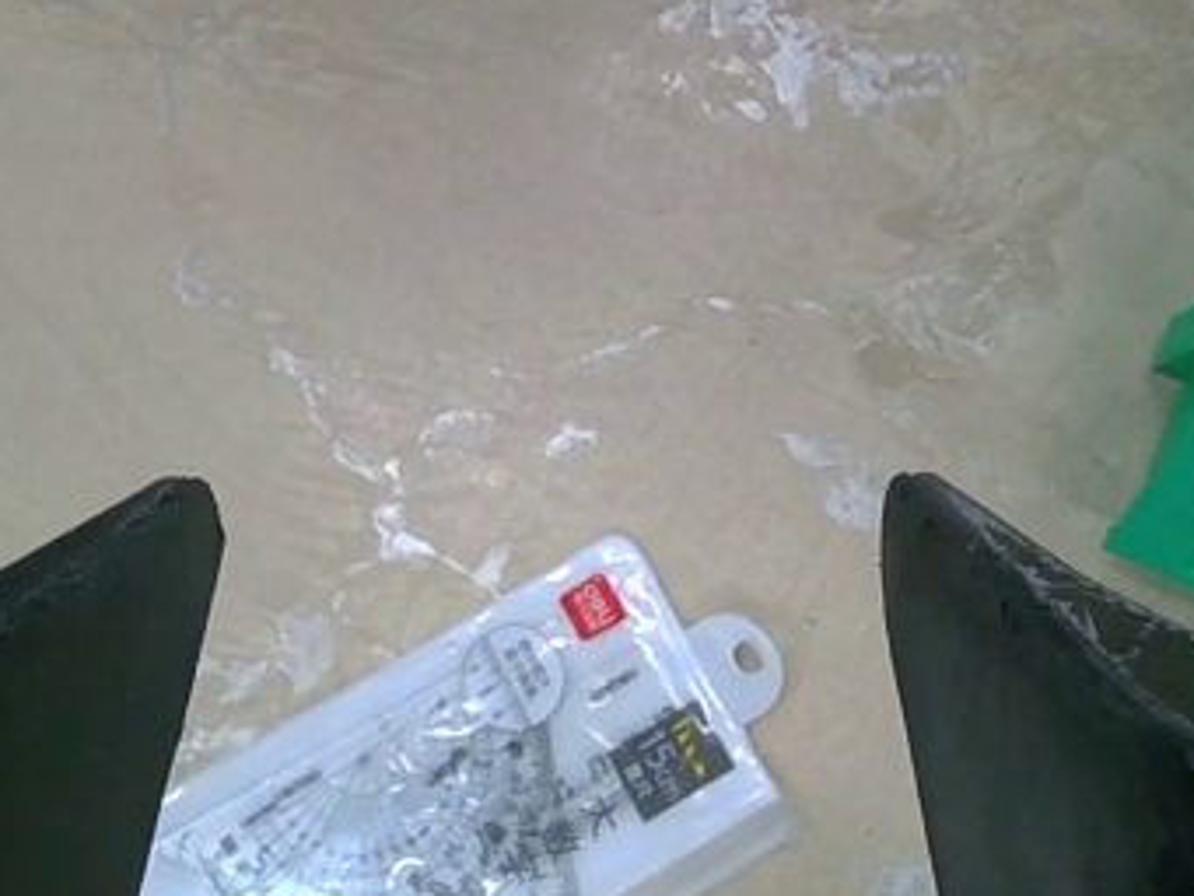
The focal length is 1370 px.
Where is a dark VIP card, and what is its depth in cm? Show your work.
Position in the image: (667, 757)
Edge pixels: (624, 790), (709, 735)
Size in the image = sqrt((709 - 624)^2 + (790 - 735)^2) = 101 px
True size ≈ 2.4 cm
Distance = focal length * true size / size in the image = 1370 * 2.4 / 101 = 32.6 cm
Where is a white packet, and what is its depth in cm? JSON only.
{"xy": [449, 834], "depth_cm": 31.9}
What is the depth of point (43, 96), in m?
0.372
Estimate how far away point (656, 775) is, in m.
0.320
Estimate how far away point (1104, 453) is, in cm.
33.7
